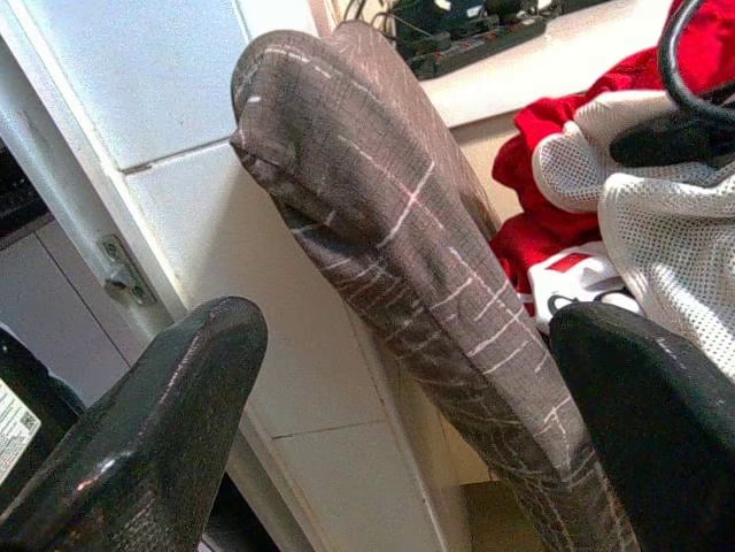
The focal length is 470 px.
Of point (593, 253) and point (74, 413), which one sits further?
point (74, 413)

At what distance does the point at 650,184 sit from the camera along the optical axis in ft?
0.760

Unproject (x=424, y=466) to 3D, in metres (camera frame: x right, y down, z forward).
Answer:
(0.058, 0.207, 0.522)

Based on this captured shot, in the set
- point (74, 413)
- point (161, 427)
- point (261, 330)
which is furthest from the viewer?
point (74, 413)

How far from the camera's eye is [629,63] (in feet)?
0.972

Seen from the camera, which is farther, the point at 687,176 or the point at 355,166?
the point at 687,176

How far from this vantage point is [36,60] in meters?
0.272

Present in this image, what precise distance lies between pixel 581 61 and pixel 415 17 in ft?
1.348

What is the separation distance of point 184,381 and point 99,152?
30.3 centimetres

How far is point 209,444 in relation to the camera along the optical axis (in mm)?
76

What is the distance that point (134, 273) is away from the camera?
0.351 meters

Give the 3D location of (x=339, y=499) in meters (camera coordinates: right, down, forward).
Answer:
(-0.037, 0.246, 0.523)

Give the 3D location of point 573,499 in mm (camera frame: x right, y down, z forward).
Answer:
(118, 127, 271)

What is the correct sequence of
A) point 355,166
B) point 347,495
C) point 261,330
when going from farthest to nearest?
point 347,495 → point 355,166 → point 261,330

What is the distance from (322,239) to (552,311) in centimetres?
13.2

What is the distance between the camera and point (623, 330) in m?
0.078

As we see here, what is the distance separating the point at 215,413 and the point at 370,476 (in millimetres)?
464

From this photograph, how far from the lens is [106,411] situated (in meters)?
0.060

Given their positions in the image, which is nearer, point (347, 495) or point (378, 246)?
point (378, 246)

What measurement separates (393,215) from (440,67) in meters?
0.567

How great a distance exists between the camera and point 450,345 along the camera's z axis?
8.71 inches

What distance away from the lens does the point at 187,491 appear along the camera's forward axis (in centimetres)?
6.9

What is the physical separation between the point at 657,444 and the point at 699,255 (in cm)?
19.3
